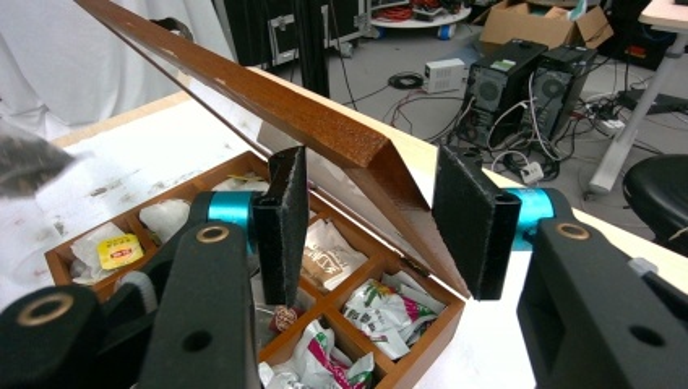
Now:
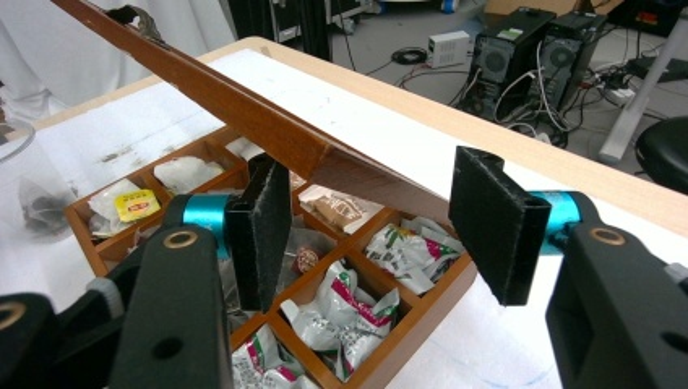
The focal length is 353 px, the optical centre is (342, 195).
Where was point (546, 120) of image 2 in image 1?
[538, 149]
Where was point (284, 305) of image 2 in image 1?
[260, 368]
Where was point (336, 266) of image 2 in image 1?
[314, 326]
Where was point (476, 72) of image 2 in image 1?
[470, 100]
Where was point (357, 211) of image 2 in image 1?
[338, 265]
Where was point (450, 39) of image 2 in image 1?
[445, 66]
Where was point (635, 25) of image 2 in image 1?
[624, 57]
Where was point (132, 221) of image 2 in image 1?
[113, 269]
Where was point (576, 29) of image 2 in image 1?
[567, 63]
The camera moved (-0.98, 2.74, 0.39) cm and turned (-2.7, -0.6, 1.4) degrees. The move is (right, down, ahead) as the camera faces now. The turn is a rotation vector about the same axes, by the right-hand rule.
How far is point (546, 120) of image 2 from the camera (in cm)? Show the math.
Match in image 1: (538, 149)
Lens distortion: small
Without the rotation = (538, 149) rotated by (2.7, 0.6, -1.4) degrees = (543, 127)
Shift in y = 127 - 120 = 7 px, too small to triangulate
Depth ≈ 145.5 cm
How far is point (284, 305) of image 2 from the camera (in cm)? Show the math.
Match in image 1: (260, 368)
Lens distortion: small
Without the rotation = (260, 368) rotated by (2.7, 0.6, -1.4) degrees = (270, 349)
Shift in y = 349 - 305 = 44 px
Pixels from centre = 349 - 195 = 154 px
Depth = (focal length · move down - pixels from centre · move ahead) / shift = (353 · 2.74 - 154 · 0.39) / 44 = (967.22 - 60.06) / 44 = 907.16 / 44 = 20.6 cm
